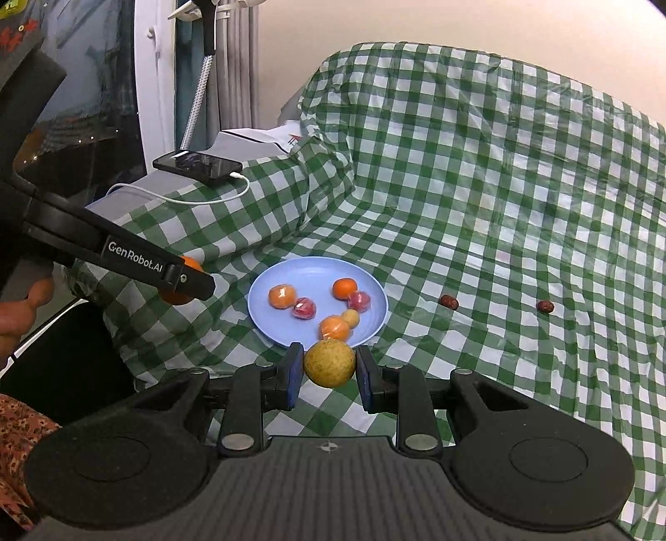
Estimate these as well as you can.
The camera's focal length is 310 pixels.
Are the camera and the point at [193, 87] separated by more than 50 cm?
yes
From the camera's point of view, which is nearer: the point at [290, 228] or the point at [414, 313]? Answer in a sentence.
The point at [414, 313] sits closer.
Which lies at the greater depth: the point at [94, 106] or the point at [145, 467]? Answer in a sentence.
The more distant is the point at [94, 106].
Let me know the depth of the point at [183, 351]. Tell me briefly.
Somewhere near 33.8 cm.
In this picture, how far from the camera is the point at [85, 281]? Answer in a sentence.
The camera is 28.2 cm from the point at [85, 281].
Next, the distance between the point at [414, 313] and the point at [183, 351]. Answer in a sentence.
That's roughly 32.6 cm.
